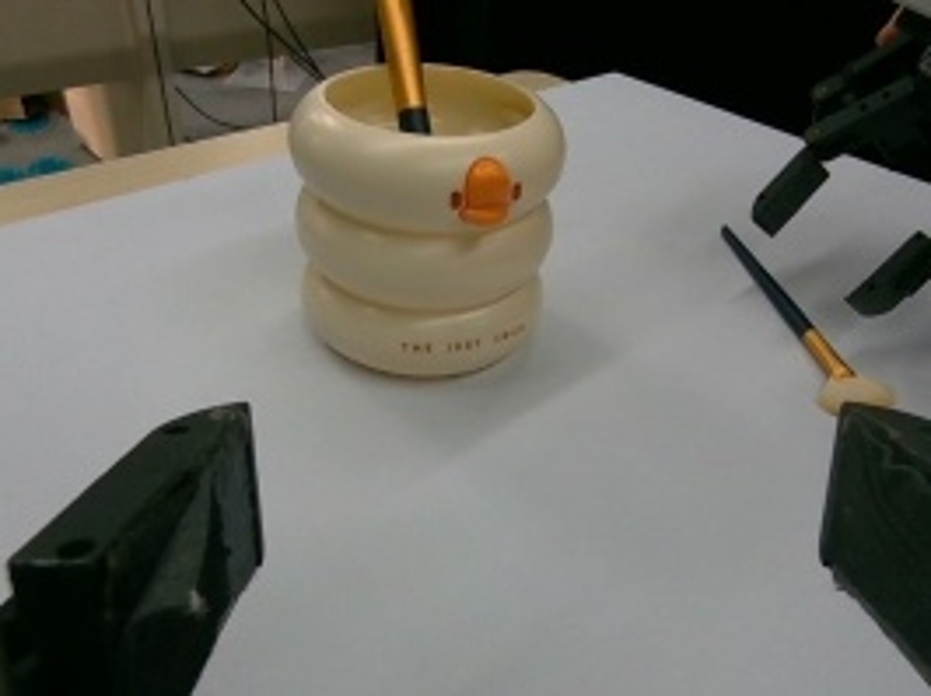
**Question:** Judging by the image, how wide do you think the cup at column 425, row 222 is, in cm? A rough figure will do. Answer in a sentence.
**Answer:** For the cup at column 425, row 222, the width is 10 cm.

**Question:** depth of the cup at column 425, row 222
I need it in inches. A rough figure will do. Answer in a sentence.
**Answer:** From the viewpoint of this photo, the cup at column 425, row 222 is 10 in away.

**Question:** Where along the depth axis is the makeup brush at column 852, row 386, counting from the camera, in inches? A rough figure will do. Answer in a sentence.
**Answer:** In camera coordinates, the makeup brush at column 852, row 386 has a depth of 13 in.

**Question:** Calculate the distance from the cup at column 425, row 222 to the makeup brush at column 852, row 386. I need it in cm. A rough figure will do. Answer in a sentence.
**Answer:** The segment joining the cup at column 425, row 222 and the makeup brush at column 852, row 386 has a length of 20 cm.

